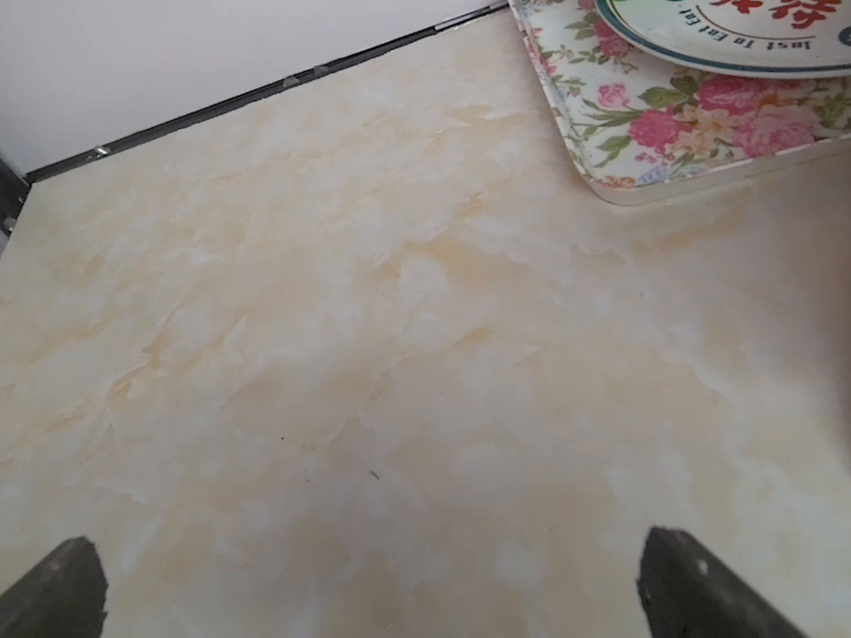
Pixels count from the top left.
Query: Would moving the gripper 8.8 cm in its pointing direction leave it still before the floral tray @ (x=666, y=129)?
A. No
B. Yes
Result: B
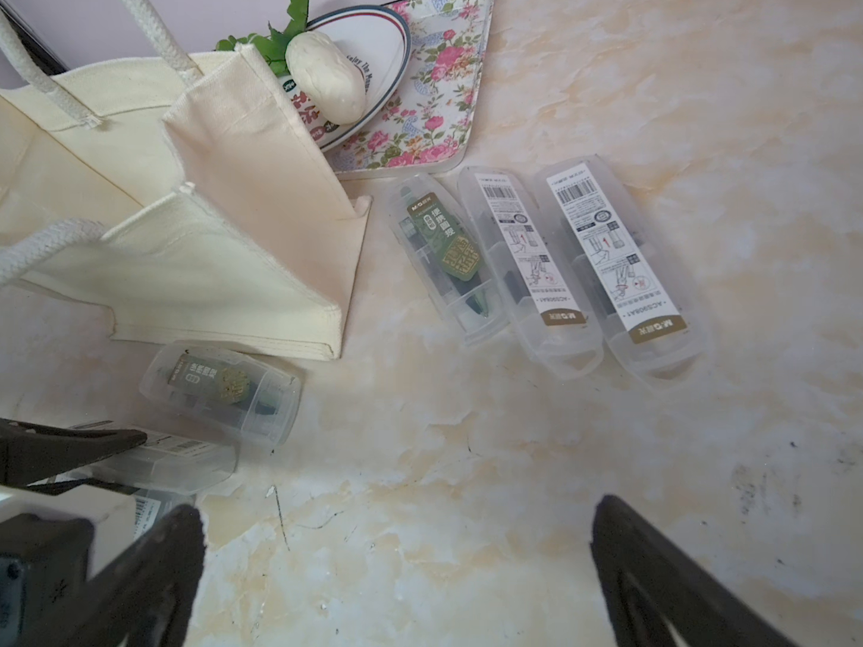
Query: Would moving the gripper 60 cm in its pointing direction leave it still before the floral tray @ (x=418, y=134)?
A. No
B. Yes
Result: A
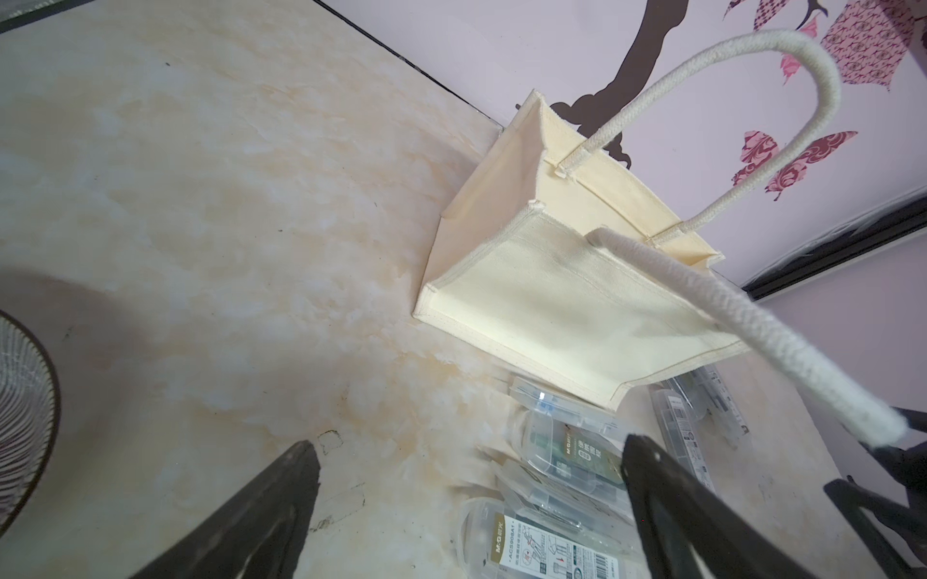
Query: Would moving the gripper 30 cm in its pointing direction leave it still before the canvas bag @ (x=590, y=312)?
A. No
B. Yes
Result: A
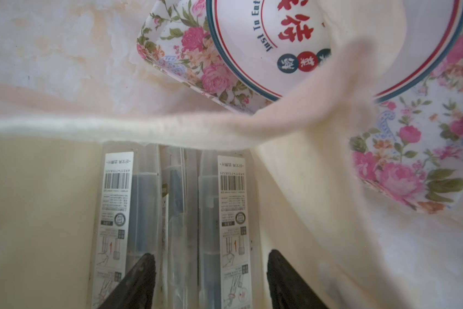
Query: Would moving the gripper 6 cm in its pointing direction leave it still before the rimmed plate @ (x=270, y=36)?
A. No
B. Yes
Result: B
